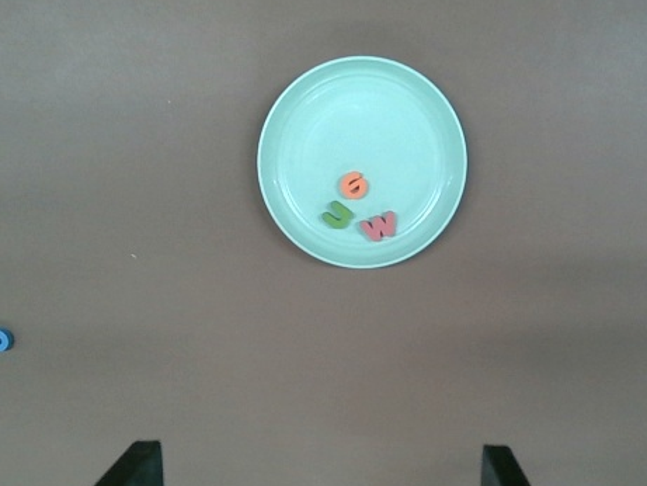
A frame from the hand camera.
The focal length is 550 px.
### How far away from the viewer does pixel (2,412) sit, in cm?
61.6 cm

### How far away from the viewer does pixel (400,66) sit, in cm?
49.4 cm

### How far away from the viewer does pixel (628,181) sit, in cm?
52.6 cm

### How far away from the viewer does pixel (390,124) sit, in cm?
52.6 cm

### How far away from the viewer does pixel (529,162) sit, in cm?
52.8 cm

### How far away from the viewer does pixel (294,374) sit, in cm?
58.7 cm

